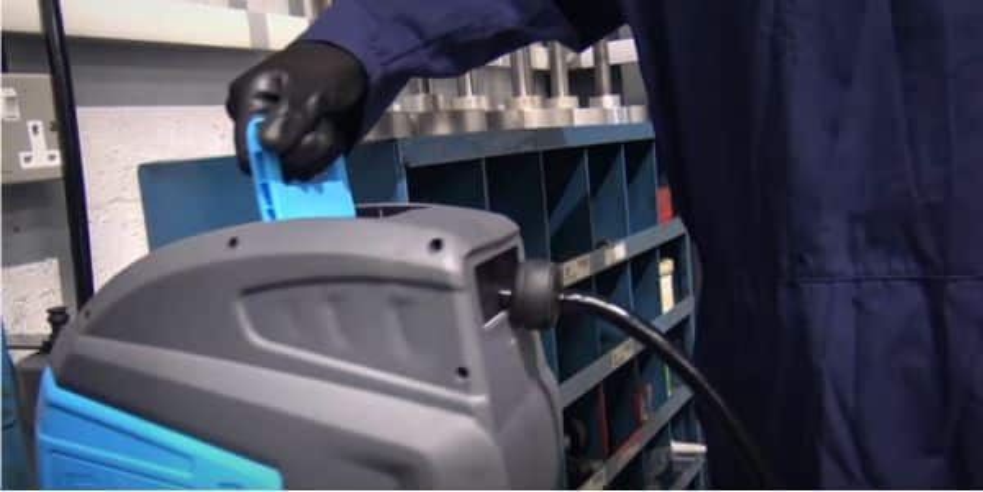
Is the blue plastic handle at pixel 295,192 small enough across to fit a 20 centimetres opening?
=> yes
Am I right that the black glove is wider than 30 centimetres?
=> no
What is the depth value of the blue plastic handle at pixel 295,192, in centimetres?
=> The blue plastic handle at pixel 295,192 appears at a camera distance of 89.2 centimetres.
